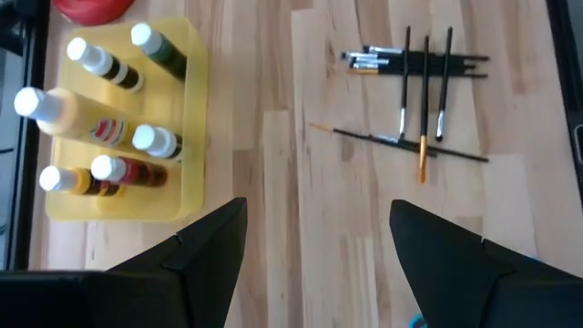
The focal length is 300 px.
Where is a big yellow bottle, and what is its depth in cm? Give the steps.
Location: (74, 117)
Edges: (74, 139), (83, 96)
Span in the image = √((83 - 74)² + (139 - 96)²) = 44 px
True span ≈ 4.6 cm
Depth = focal length × true span / span in the image = 300 × 4.6 / 44 = 31.4 cm
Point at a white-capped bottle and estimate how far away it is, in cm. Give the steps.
Location: (102, 64)
Edges: (99, 76), (110, 54)
Span in the image = √((110 - 99)² + (76 - 54)²) = 25 px
True span ≈ 3.1 cm
Depth = focal length × true span / span in the image = 300 × 3.1 / 25 = 37.2 cm
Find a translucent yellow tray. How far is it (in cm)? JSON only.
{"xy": [168, 103], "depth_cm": 42.7}
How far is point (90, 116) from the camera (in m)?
0.31
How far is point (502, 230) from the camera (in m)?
0.33
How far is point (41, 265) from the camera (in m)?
0.43
